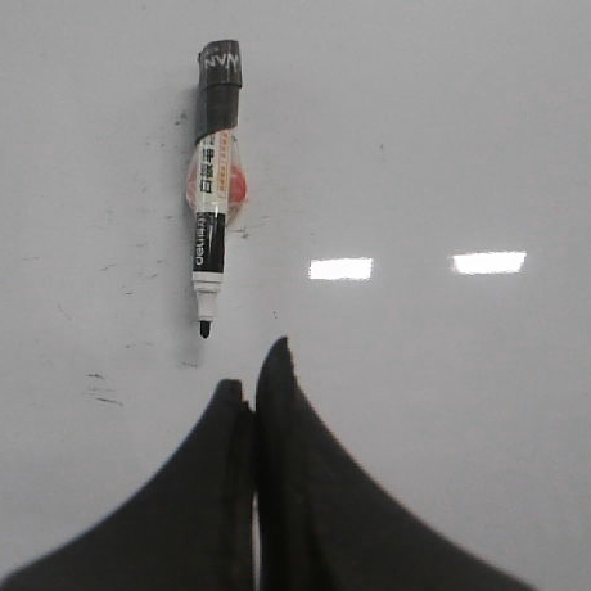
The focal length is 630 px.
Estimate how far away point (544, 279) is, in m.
0.308
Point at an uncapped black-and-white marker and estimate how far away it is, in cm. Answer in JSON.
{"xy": [211, 180], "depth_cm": 29.4}
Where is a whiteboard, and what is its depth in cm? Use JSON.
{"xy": [491, 129], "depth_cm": 31.9}
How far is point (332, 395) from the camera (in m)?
0.305
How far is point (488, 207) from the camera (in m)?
0.314
